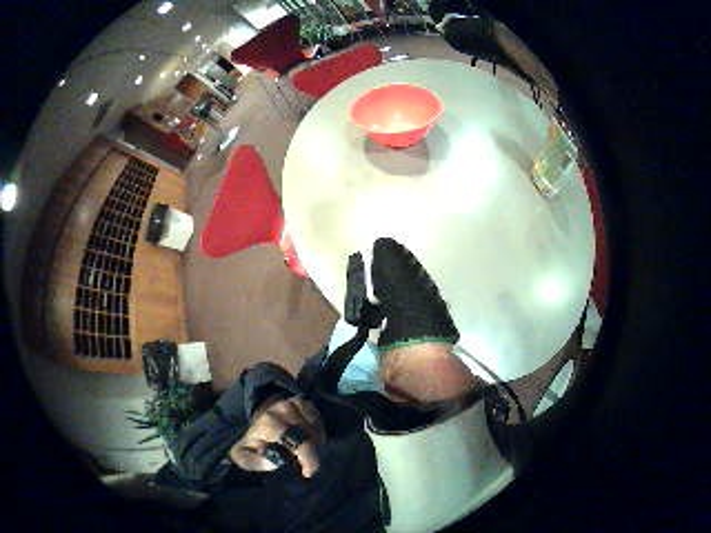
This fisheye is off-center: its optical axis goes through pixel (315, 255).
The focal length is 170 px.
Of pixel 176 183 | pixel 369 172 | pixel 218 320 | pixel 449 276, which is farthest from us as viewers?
pixel 176 183

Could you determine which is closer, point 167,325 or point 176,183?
point 167,325

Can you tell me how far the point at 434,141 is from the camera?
0.246 m

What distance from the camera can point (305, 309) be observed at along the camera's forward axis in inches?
46.71

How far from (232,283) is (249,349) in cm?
68.4

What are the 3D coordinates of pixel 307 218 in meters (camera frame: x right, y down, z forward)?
(-0.016, -0.075, 0.350)

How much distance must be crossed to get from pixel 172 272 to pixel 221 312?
1460 millimetres

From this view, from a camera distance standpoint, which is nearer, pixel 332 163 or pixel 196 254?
pixel 332 163

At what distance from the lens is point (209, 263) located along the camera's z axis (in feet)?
6.391

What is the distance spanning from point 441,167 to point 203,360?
2.452 metres

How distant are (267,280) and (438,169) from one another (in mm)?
1373

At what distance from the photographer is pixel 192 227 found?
2.495 metres

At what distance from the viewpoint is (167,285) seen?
6.797ft

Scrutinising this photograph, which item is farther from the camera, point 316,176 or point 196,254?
point 196,254

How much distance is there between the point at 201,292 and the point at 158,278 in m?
0.851

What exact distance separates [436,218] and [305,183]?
0.276 meters

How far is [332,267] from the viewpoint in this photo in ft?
0.993

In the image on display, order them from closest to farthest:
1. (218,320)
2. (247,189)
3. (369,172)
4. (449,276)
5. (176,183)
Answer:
1. (449,276)
2. (369,172)
3. (247,189)
4. (218,320)
5. (176,183)

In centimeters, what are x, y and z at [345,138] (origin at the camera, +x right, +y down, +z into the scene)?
(6.8, -26.5, 34.2)

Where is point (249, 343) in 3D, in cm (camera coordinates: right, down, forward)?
(-58.9, 79.6, 138.1)

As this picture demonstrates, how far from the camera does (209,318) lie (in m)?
1.745

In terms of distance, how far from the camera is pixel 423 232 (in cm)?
24.1

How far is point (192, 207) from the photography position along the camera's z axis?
106.34 inches
